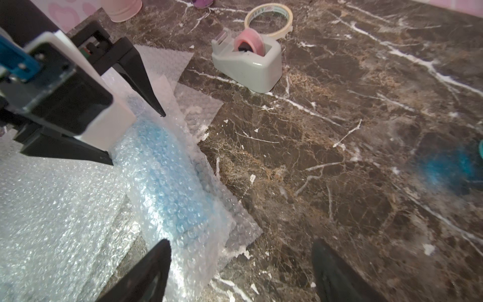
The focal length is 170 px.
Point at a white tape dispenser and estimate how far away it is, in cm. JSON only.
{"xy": [247, 57], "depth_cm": 23.8}
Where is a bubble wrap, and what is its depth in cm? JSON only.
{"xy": [64, 249], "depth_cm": 23.0}
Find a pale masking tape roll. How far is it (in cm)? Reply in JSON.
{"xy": [282, 10], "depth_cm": 33.2}
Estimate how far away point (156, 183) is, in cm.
17.4
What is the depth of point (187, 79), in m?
0.314
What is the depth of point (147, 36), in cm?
38.5
